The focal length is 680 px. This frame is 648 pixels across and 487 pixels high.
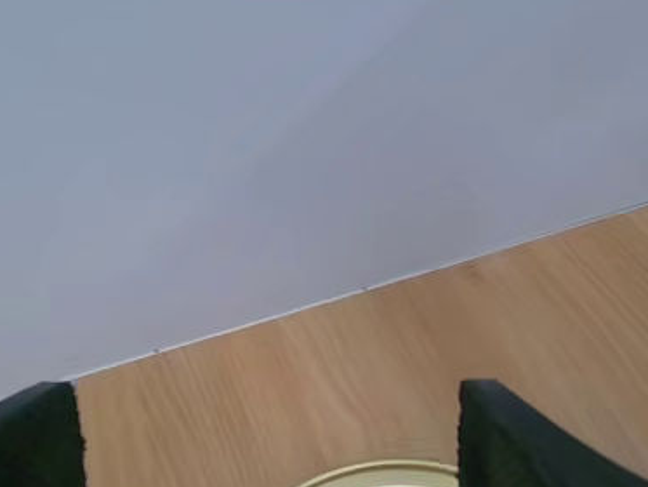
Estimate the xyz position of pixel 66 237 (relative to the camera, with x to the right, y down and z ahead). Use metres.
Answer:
(-0.130, -0.003, 0.344)

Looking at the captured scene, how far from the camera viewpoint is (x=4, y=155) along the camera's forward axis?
30.2 centimetres

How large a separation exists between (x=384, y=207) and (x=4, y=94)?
21.4 cm

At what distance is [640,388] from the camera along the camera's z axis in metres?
0.393

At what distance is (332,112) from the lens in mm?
345

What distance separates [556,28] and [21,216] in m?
0.289

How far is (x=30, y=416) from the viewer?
101mm

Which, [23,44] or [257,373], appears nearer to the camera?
[23,44]

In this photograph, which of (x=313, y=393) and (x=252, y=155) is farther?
(x=313, y=393)

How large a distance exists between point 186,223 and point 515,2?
0.204 m

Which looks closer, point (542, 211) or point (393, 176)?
point (393, 176)

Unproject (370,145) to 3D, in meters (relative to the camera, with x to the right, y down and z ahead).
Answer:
(0.026, -0.054, 0.369)

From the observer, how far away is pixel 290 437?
1.263 feet

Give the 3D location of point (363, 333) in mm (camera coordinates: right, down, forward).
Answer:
(26, 57, 433)

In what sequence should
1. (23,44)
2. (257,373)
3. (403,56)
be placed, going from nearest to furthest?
(23,44), (403,56), (257,373)

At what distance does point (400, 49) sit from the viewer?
33.2 centimetres

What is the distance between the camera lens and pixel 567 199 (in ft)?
1.499

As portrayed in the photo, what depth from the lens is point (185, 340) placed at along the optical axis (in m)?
0.428

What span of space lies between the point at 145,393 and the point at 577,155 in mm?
309

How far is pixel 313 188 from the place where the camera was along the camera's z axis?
377mm

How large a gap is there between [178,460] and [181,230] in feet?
0.422

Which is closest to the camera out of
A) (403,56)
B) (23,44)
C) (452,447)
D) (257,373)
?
(23,44)

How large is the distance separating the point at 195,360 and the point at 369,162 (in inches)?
6.53
